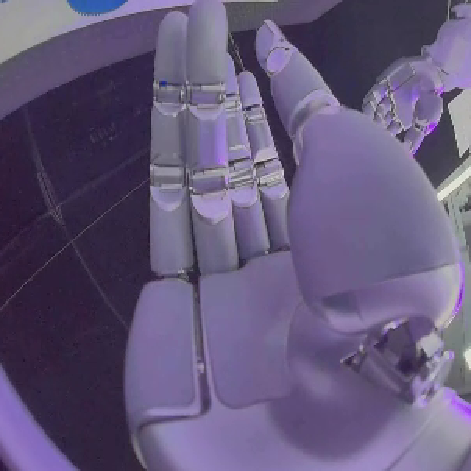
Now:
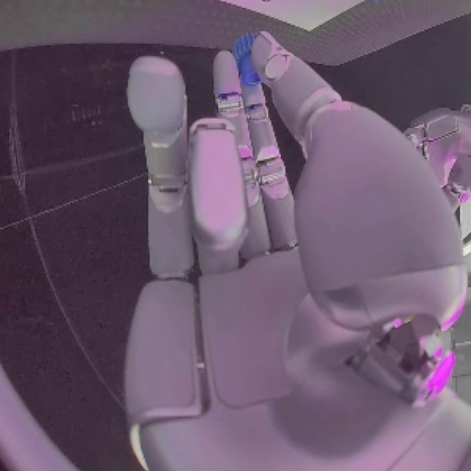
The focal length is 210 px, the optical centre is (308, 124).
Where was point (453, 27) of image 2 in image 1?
out of view
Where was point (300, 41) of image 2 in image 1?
[272, 10]
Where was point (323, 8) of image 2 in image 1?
out of view
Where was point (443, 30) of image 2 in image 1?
out of view
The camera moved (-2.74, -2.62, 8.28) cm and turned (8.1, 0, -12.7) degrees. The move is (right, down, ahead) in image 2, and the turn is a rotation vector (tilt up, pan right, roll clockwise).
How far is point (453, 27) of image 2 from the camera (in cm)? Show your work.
Same point in image 1: out of view, so can't triangulate
Estimated depth: about 59.0 cm
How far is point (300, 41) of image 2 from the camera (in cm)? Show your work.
Same point in image 1: (272, 10)
Lens distortion: too large to triangulate
Estimated depth: about 35.2 cm
